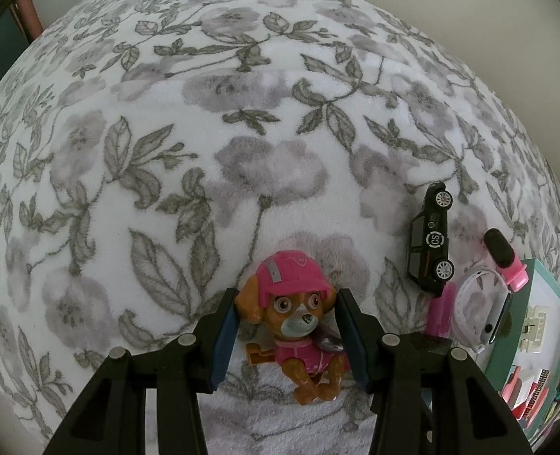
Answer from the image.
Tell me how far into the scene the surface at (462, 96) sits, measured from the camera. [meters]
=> Maybe 0.194 meters.
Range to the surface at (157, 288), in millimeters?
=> Somewhere near 122 millimeters.
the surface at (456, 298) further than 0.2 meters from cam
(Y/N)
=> N
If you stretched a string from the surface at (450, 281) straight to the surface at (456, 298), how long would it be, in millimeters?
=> The distance is about 18 millimeters.
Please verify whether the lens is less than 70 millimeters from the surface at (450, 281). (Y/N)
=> N
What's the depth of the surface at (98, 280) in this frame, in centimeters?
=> About 11.7 centimeters from the camera.
